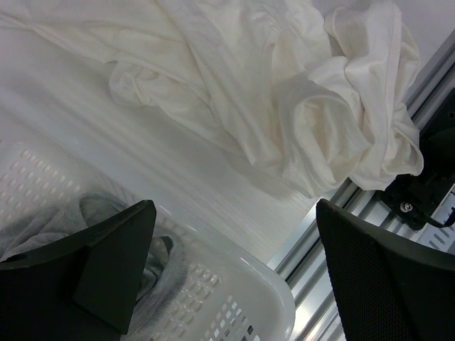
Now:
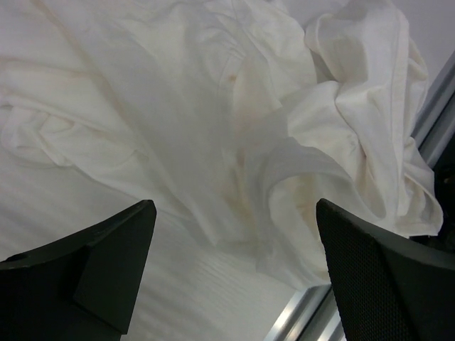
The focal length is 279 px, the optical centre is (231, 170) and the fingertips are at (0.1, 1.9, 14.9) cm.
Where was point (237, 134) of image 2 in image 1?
[272, 86]
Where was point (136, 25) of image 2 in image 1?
[208, 8]
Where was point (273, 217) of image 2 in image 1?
[296, 134]
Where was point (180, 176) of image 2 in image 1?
[232, 113]
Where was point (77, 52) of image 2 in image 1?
[168, 24]
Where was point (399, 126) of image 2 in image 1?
[391, 90]
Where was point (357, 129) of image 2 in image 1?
[360, 90]
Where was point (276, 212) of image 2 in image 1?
[298, 132]
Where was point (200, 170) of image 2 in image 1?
[246, 109]
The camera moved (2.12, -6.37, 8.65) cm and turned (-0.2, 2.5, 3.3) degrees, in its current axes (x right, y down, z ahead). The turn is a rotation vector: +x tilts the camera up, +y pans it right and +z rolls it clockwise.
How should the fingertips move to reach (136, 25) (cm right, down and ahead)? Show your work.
Same point in image 1: (208, 8)
Lens distortion: small
Without the rotation = (208, 8) rotated by (0.2, -2.5, -3.3) degrees = (186, 8)
Shift in x = 186 - 136 = 50 px
Pixels from centre = 186 - 231 = -45 px
Depth = (focal length * move right - pixels from centre * move ahead) / shift = (279 * 2.12 - (-45) * 8.65) / 50 = (591.48 - (-389.25)) / 50 = 980.73 / 50 = 19.6 cm
Right of the camera ≈ -6.8 cm
Down from the camera ≈ -10.3 cm
Offset = (right, down, depth) - fingertips = (-6.8, -10.3, 19.6) - (0.1, 1.9, 14.9) = (-6.9, -12.2, 4.7) cm
Is that point where the fingertips would close? no
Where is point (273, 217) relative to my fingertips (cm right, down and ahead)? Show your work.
Same point in image 1: (296, 134)
Lens distortion: small
Without the rotation = (296, 134) rotated by (0.2, -2.5, -3.3) degrees = (281, 130)
Shift in y = 130 - 217 = -87 px
Pixels from centre = 130 - 170 = -40 px
Depth = (focal length * move down - pixels from centre * move ahead) / shift = (279 * (-6.37) - (-40) * 8.65) / (-87) = (-1777.23 - (-346)) / (-87) = -1431.23 / (-87) = 16.5 cm
Right of the camera = (x - centre x) * depth / focal length = (273 - 231) * 16.5 / 279 = 2.5 cm
Down from the camera = (y - centre y) * depth / focal length = (217 - 170) * 16.5 / 279 = 2.8 cm
Offset = (right, down, depth) - fingertips = (2.5, 2.8, 16.5) - (0.1, 1.9, 14.9) = (2.4, 0.9, 1.6) cm
Is that point where the fingertips would close? maybe
